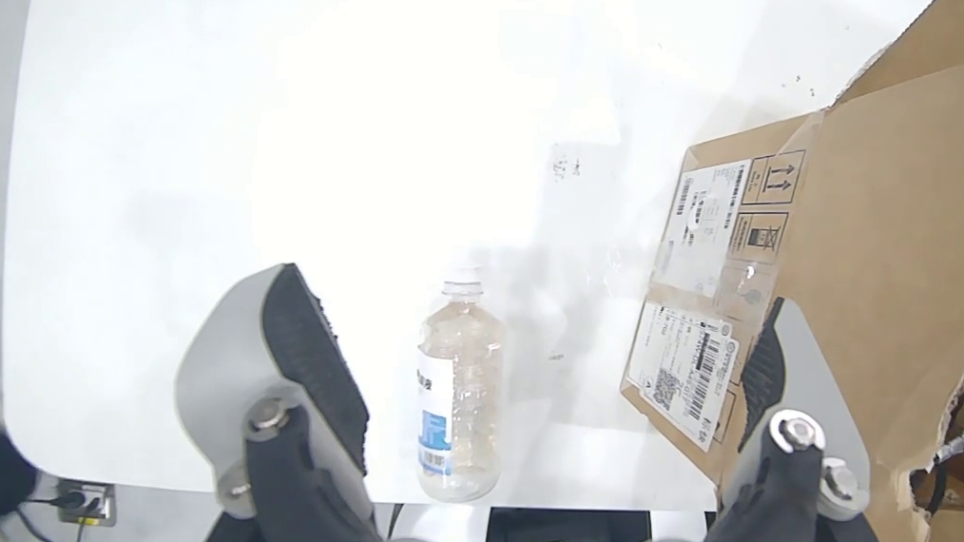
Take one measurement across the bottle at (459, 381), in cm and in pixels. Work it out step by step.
Actual size ≈ 18.5 cm
Opposite edges: (457, 501), (461, 265)
Size in pixels = √((461 - 457)² + (501 - 265)²) = 236 px
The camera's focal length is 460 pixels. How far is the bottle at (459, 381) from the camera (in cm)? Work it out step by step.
Distance = focal length · actual size / size in pixels = 460 · 18.5 / 236 = 36.1 cm
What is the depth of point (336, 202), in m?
0.351
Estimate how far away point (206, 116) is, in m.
0.321
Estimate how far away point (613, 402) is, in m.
0.432
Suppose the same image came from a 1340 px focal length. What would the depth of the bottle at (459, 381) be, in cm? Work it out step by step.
Distance = focal length · actual size / size in pixels = 1340 · 18.5 / 236 = 105.0 cm
